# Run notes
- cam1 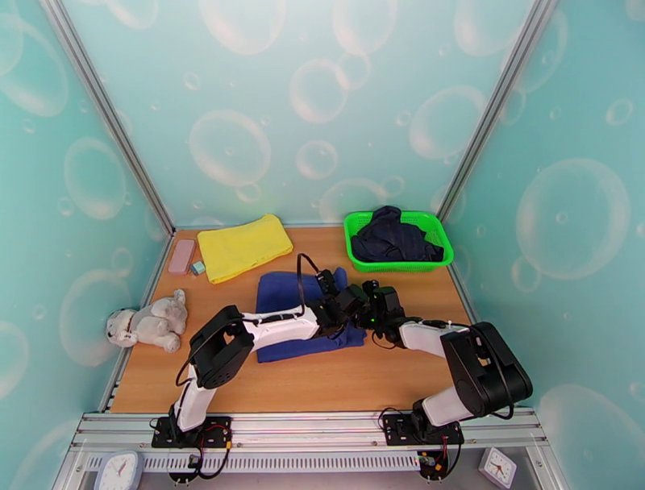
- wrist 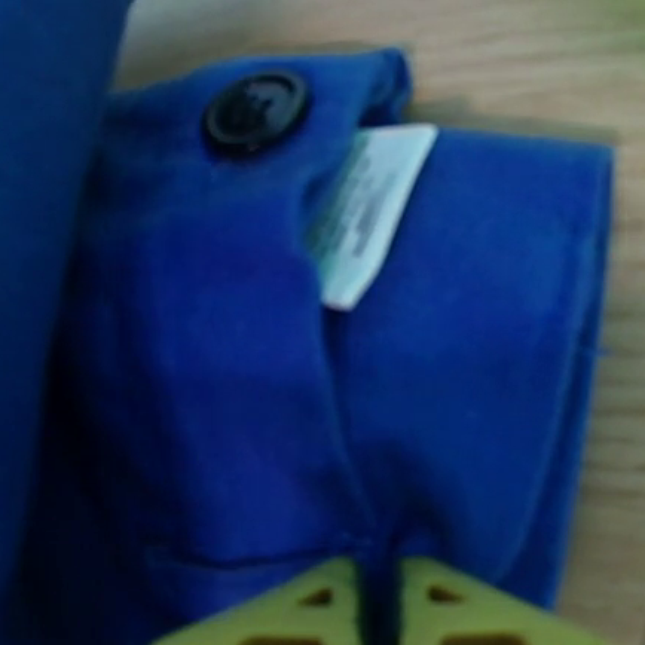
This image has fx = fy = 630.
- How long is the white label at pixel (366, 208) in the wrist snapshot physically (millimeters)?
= 33
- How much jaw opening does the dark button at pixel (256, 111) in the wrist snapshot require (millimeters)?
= 20
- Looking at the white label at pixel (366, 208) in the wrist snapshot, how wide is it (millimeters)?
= 13
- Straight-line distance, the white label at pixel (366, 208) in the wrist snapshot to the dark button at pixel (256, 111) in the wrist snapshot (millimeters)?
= 27
